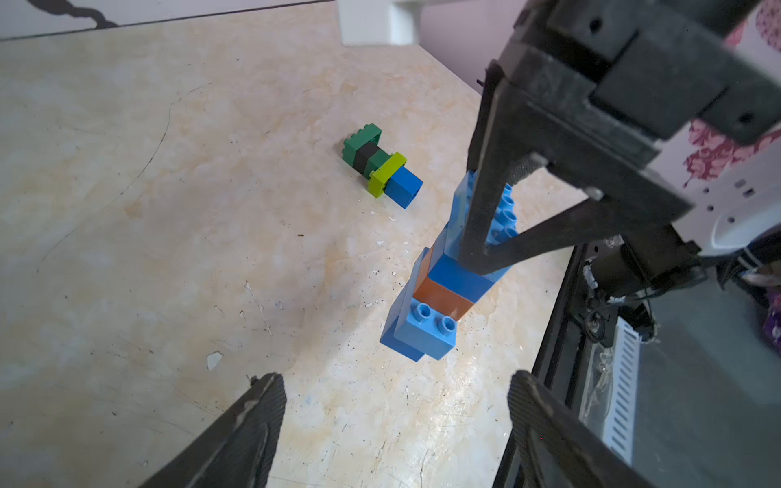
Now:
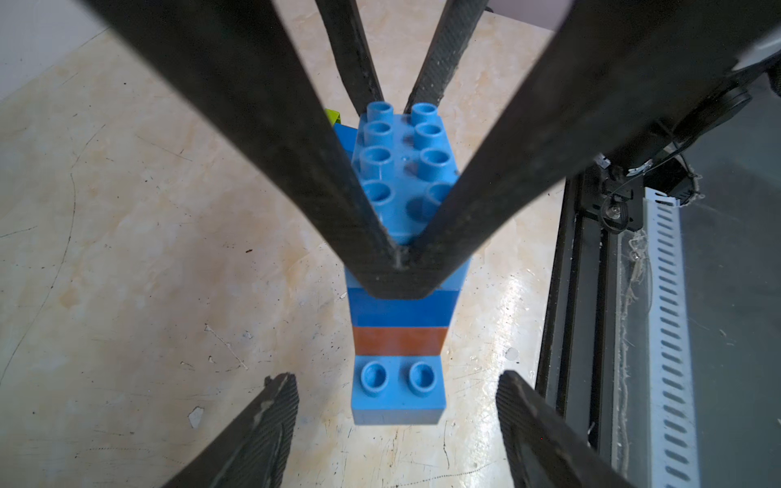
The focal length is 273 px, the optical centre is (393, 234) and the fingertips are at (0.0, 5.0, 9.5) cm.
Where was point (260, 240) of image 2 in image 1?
[312, 231]
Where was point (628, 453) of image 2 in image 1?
out of view
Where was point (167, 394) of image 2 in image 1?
[194, 329]
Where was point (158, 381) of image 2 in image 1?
[189, 314]
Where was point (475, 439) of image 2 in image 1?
[449, 474]
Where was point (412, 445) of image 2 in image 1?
[394, 459]
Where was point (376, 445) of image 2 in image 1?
[364, 448]
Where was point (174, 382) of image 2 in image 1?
[203, 321]
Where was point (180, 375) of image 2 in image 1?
[211, 317]
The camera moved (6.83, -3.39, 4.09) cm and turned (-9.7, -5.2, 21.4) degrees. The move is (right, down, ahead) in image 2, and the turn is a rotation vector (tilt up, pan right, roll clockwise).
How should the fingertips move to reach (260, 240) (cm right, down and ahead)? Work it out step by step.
Same point in image 1: (312, 231)
Lens distortion: small
Without the rotation = (312, 231) rotated by (9.7, 5.2, -21.4) degrees = (333, 211)
Disparity in x = 333 − 260 = 73 px
Pixels from centre = 333 − 393 = -60 px
Depth = (focal length × move right − pixels from centre × move ahead) ÷ disparity = (273 × 6.83 − (-60) × 4.09) ÷ 73 = (1864.59 − (-245.4)) ÷ 73 = 2109.99 ÷ 73 = 28.9 cm
Right of the camera = (x − centre x) × depth ÷ focal length = (260 − 393) × 28.9 ÷ 273 = -14.1 cm
Down from the camera = (y − centre y) × depth ÷ focal length = (240 − 234) × 28.9 ÷ 273 = 0.6 cm
Offset = (right, down, depth) − fingertips = (-14.1, 0.6, 28.9) − (0.0, 5.0, 9.5) = (-14.1, -4.4, 19.4) cm
Is that point where the fingertips would close? no
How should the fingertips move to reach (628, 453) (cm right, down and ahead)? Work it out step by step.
Same point in image 1: out of view, so can't triangulate
Estimated depth ≈ 22.2 cm
Right of the camera ≈ 19.2 cm
Down from the camera ≈ 16.7 cm
Offset = (right, down, depth) − fingertips = (19.2, 16.7, 22.2) − (0.0, 5.0, 9.5) = (19.2, 11.7, 12.7) cm
Is that point where the fingertips would close? no
